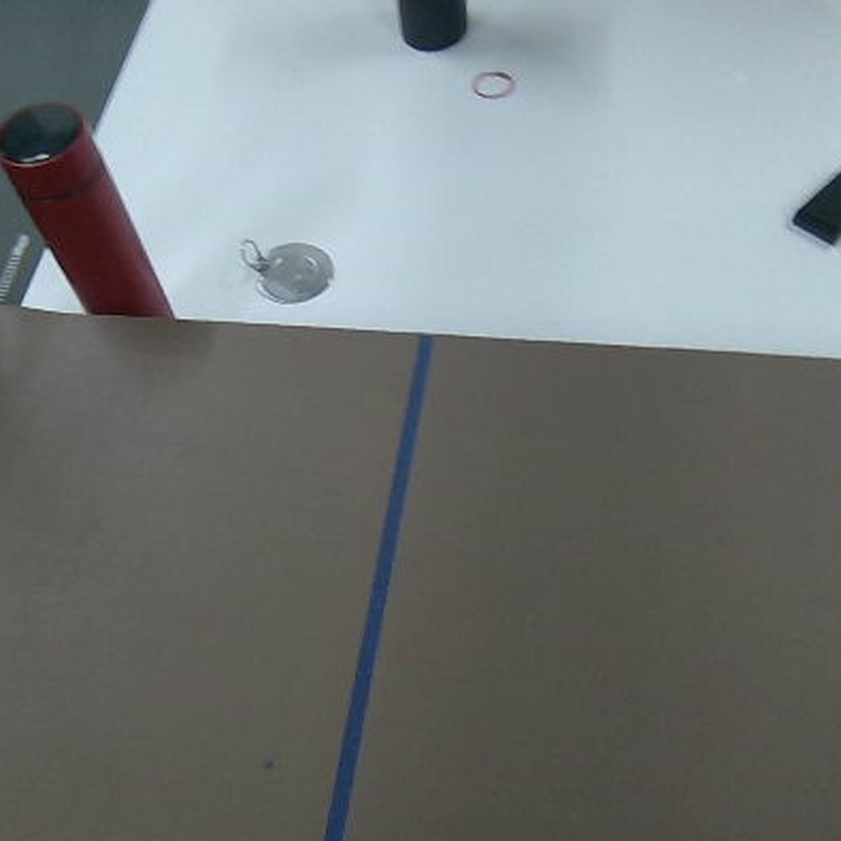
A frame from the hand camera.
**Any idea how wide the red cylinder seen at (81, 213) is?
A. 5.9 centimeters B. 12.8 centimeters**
A. 5.9 centimeters

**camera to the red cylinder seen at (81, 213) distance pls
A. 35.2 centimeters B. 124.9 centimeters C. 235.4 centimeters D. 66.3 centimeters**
D. 66.3 centimeters

